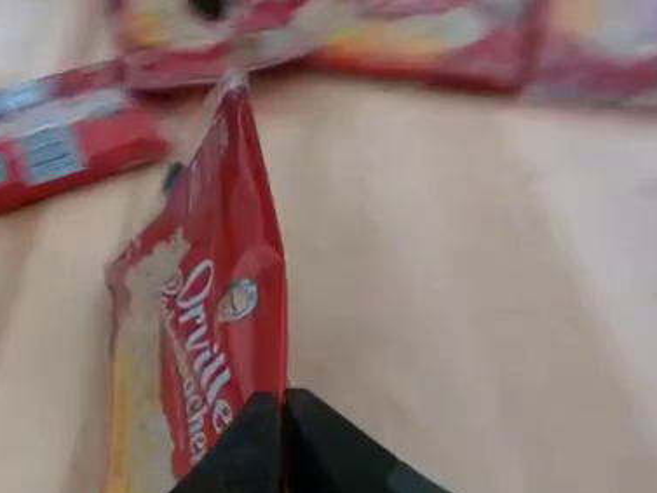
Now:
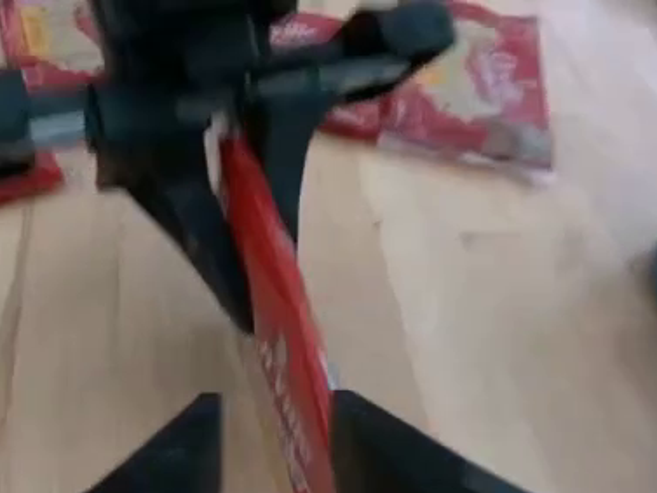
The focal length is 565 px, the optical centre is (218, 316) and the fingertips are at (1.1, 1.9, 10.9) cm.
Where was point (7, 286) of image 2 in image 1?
[112, 253]
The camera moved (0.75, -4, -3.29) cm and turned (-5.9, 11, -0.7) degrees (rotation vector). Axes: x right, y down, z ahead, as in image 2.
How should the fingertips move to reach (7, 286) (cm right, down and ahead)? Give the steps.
Match in image 1: (112, 253)
Lens distortion: small
Corrected for the turn = (112, 253) rotated by (5.9, -11, 0.7) degrees = (-8, 185)
Shift in y = 185 - 286 = -101 px
Pixels from centre = 185 - 316 = -131 px
Depth = (focal length * move down - pixels from centre * move ahead) / shift = (565 * (-4) - (-131) * (-3.29)) / (-101) = (-2260 - 430.99) / (-101) = -2690.99 / (-101) = 26.6 cm
Right of the camera = (x - centre x) * depth / focal length = (7 - 218) * 26.6 / 565 = -9.9 cm
Down from the camera = (y - centre y) * depth / focal length = (286 - 316) * 26.6 / 565 = -1.4 cm
From the fingertips = (right, down, depth) - fingertips = (-9.9, -1.4, 26.6) - (1.1, 1.9, 10.9) = (-11.0, -3.3, 15.7) cm
If I closed now, would that point be between the fingertips? no
